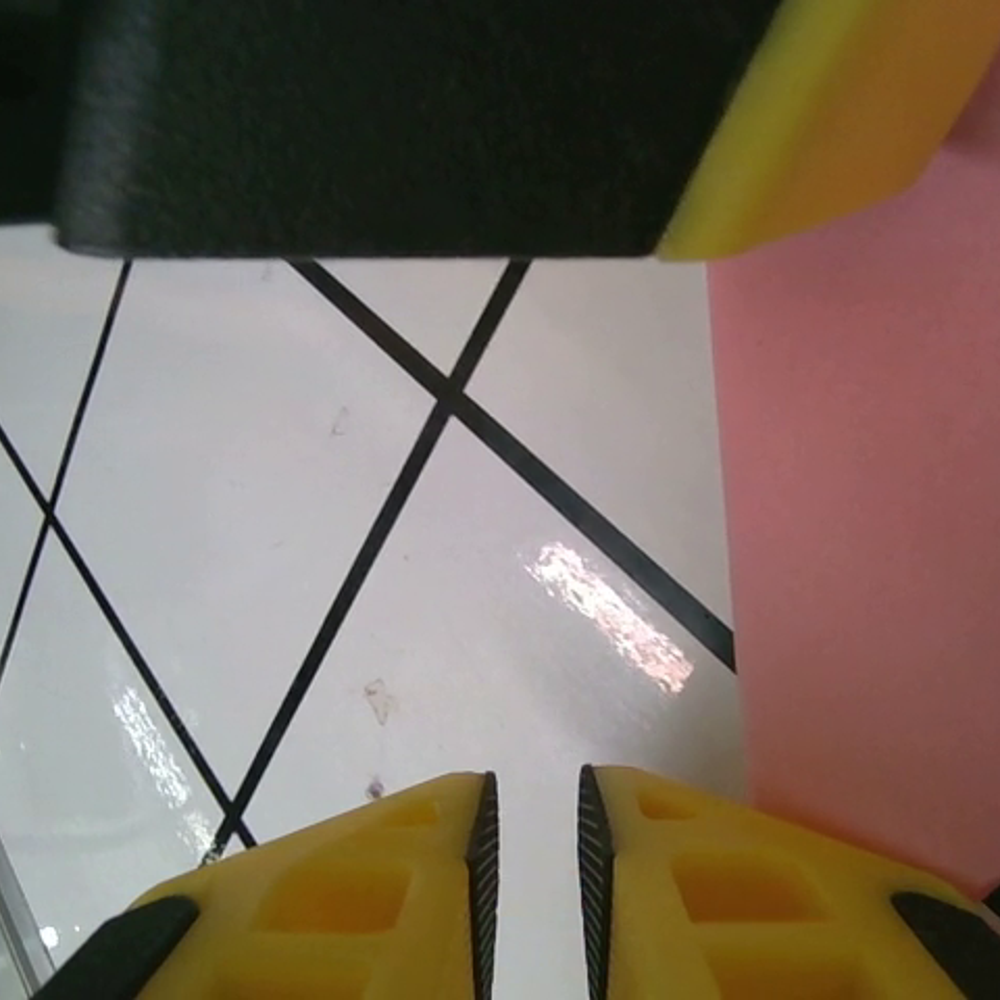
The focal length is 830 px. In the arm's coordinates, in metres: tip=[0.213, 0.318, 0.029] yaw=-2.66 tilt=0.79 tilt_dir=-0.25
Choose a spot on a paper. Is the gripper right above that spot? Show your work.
Paper: at (955, 363)
Going straight down, the gripper lands at: (631, 769)
Offset right in the image: about 0.041 m
Offset up in the image: about 0.048 m
Image right, in the arm's axes = (cos(yaw), sin(yaw)) = (cos(-2.66), sin(-2.66)) = (-0.886, -0.463)
Image up, in the arm's axes = (-sin(yaw), cos(yaw)) = (0.463, -0.886)
Move = offset right * image right + offset up * image up = 0.041 * (-0.886, -0.463) + 0.048 * (0.463, -0.886) = (-0.014, -0.062) m
New position = tip + move = (0.213, 0.318) + (-0.014, -0.062) = (0.199, 0.256) m
Length of the move = sqrt((-0.014)^2 + (-0.062)^2) = 0.064 m
Lined up (within 0.02 m)? 0.064 >= 0.02, so no
